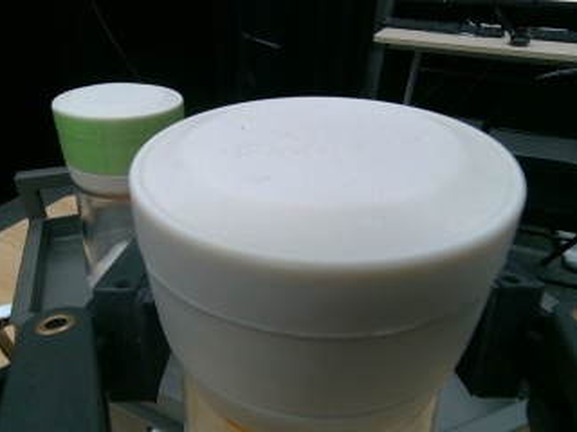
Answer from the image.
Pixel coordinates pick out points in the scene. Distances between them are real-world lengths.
Give an estimate of the distance between the spot at pixel <114, 227> and the spot at pixel <478, 350>.
14.4 centimeters
Work out which of the spot at pixel <386, 278> and the spot at pixel <114, 227> is closer to the camera.
the spot at pixel <386, 278>
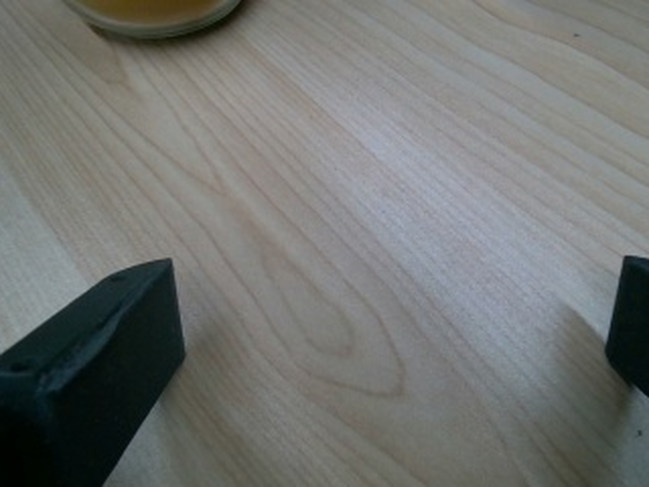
Give an estimate of the distance between the spot at pixel <230, 453> and the spot at pixel <347, 136>.
7.2 centimeters
Work out which of the spot at pixel <280, 134> and the spot at pixel <230, 453> is closer to the camera.
the spot at pixel <230, 453>
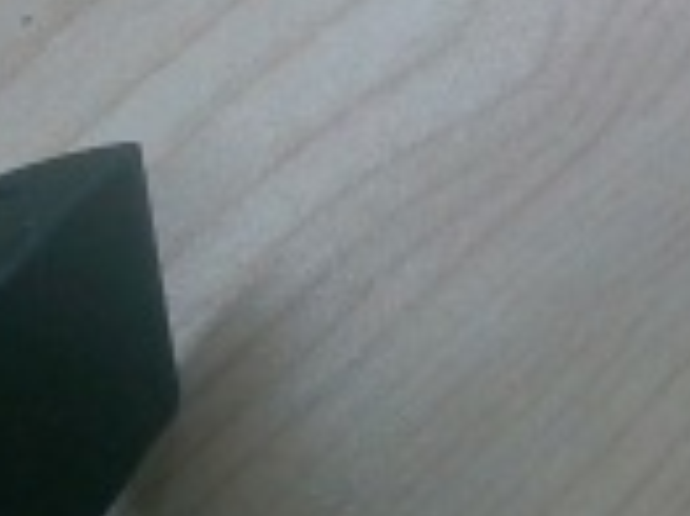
Give an estimate of the distance between the spot at pixel <239, 107> and the spot at pixel <455, 144>.
2.7 centimeters
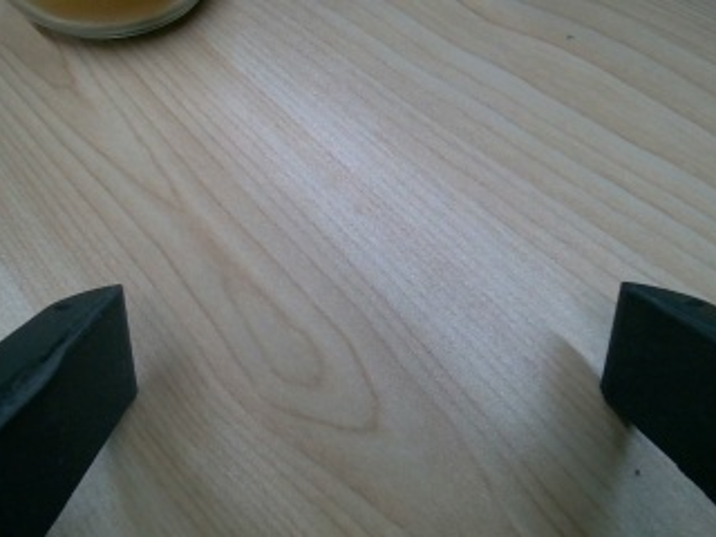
Give an estimate of the distance between the spot at pixel <531, 314> and the spot at pixel <117, 486>.
7.7 centimeters
